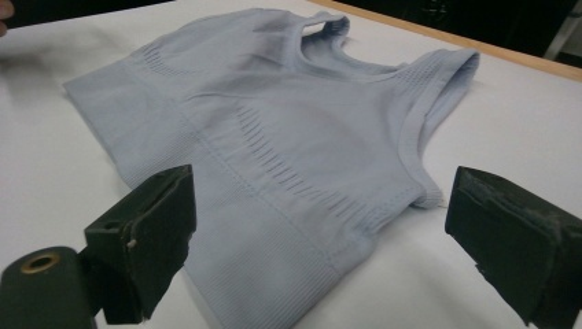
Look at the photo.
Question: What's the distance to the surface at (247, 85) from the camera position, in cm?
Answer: Roughly 24.5 centimetres.

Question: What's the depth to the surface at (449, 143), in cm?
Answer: About 23.8 centimetres.

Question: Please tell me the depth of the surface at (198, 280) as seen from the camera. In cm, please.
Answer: The surface at (198, 280) sits about 15.1 centimetres away.

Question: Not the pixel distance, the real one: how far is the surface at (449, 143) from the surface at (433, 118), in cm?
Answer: Somewhere around 2.7 centimetres.

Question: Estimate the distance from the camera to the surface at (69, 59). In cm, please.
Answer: It's roughly 35.4 centimetres from the lens.

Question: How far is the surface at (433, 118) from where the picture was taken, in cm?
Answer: I'd estimate 25.3 centimetres.

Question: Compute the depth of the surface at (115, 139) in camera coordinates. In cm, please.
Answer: The camera is 23.4 centimetres from the surface at (115, 139).

